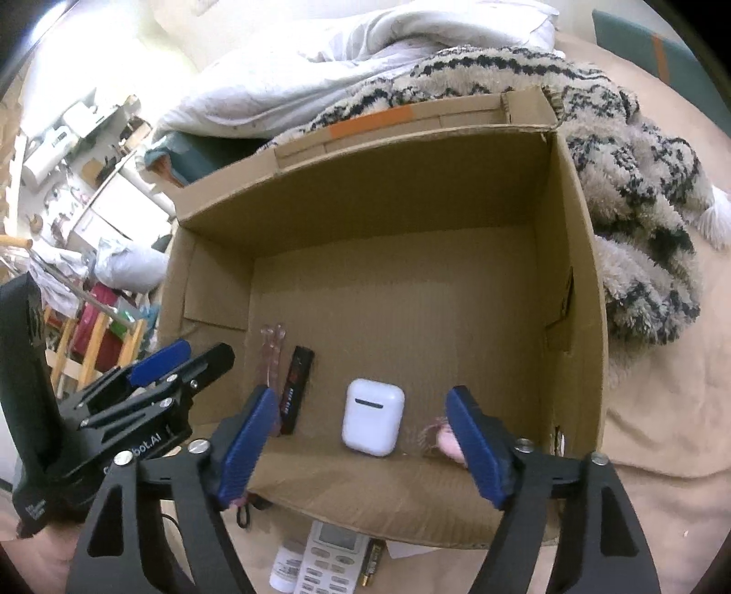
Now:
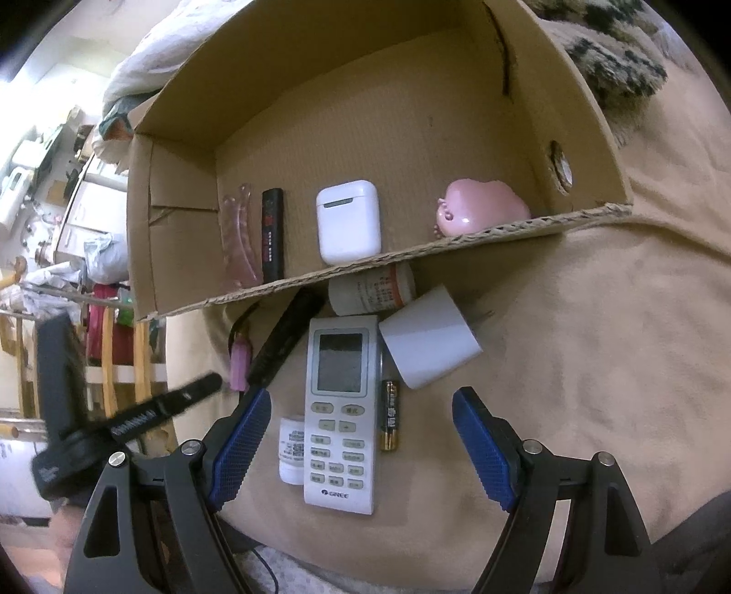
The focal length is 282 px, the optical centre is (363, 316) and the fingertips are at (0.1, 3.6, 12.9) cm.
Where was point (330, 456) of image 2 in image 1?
[319, 584]
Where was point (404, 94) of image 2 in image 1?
[453, 298]
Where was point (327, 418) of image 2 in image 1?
[323, 560]
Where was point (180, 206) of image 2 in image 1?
[212, 322]
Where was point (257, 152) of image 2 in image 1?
[298, 292]
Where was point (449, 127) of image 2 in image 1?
[485, 350]
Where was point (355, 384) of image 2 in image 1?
[350, 543]
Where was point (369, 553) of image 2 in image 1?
out of view
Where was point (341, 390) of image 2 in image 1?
[338, 545]
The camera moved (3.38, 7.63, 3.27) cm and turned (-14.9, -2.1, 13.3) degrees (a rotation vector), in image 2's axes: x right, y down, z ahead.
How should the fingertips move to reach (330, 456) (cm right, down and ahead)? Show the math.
Match in image 1: (319, 584)
Lens distortion: too large to triangulate
Estimated depth ≈ 14.8 cm
Right of the camera ≈ -1.9 cm
Down from the camera ≈ 8.1 cm
From the fingertips = (right, down, depth) − fingertips = (-1.9, 8.1, 14.8) − (0.1, 3.6, 12.9) = (-2.0, 4.5, 1.9) cm
Would closing now pinch that exact spot? no
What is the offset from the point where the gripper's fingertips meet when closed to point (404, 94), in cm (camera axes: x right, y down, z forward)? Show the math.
Match in image 1: (453, 298)
Lens distortion: too large to triangulate
Estimated depth ≈ 14.8 cm
Right of the camera ≈ 2.8 cm
Down from the camera ≈ -15.3 cm
From the fingertips = (right, down, depth) − fingertips = (2.8, -15.3, 14.8) − (0.1, 3.6, 12.9) = (2.7, -18.9, 1.9) cm
Would closing now pinch that exact spot? no
